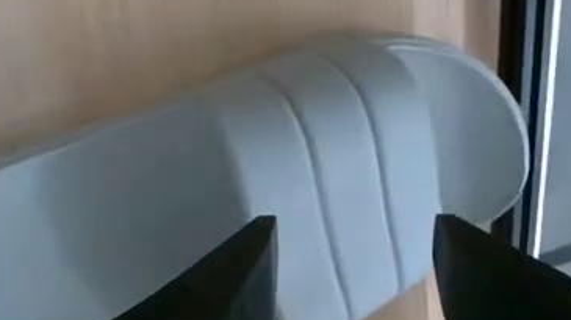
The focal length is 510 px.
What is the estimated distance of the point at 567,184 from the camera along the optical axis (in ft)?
4.99

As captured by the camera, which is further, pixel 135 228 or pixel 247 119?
pixel 135 228

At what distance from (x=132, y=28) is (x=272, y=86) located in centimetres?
5.7

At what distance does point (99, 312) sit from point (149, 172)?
5.7 centimetres

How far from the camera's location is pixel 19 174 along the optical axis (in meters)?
0.17

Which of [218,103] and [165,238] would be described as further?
[165,238]

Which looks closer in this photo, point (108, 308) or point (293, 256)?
point (293, 256)

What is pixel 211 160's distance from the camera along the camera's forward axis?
6.73 inches

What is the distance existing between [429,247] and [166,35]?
0.412ft

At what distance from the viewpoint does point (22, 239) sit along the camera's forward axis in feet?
0.57

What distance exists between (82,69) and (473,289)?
0.15m

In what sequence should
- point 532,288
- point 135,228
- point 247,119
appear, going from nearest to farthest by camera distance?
point 532,288 < point 247,119 < point 135,228

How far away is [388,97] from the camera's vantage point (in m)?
0.18

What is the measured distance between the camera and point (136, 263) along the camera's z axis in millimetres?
191

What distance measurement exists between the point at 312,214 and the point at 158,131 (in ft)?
0.20

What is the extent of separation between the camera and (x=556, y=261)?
1609mm

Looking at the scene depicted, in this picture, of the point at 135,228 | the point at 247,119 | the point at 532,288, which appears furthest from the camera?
the point at 135,228

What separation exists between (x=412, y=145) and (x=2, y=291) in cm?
14.7

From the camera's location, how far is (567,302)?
0.07m

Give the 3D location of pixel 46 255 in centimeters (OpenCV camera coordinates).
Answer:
(-8.1, 3.2, 17.8)

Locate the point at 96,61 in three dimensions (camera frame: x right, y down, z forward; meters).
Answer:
(-0.067, -0.035, 0.184)

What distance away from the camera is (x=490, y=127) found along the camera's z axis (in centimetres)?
21.9

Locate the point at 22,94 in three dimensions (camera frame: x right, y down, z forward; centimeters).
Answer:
(-9.1, -2.3, 18.0)
